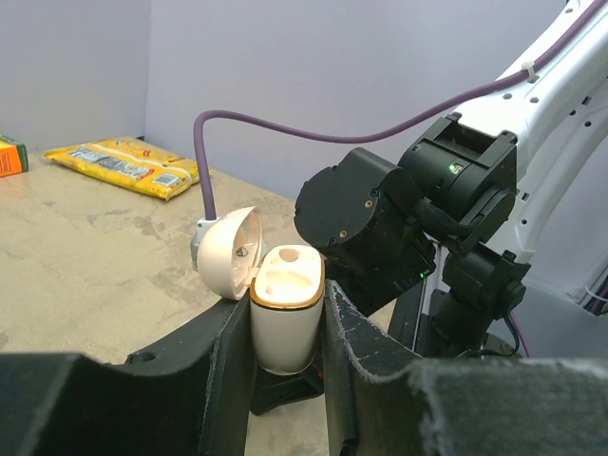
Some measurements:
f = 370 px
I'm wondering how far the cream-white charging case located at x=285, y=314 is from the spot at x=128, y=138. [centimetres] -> Approximately 89.4 centimetres.
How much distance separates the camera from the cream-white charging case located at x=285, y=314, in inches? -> 4.2 inches from the camera.
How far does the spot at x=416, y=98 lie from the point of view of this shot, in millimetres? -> Its depth is about 673 millimetres.
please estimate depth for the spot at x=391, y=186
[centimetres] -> 21.2 centimetres.
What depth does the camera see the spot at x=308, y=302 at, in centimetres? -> 10.9 centimetres or so.
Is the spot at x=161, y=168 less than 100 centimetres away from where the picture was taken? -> yes
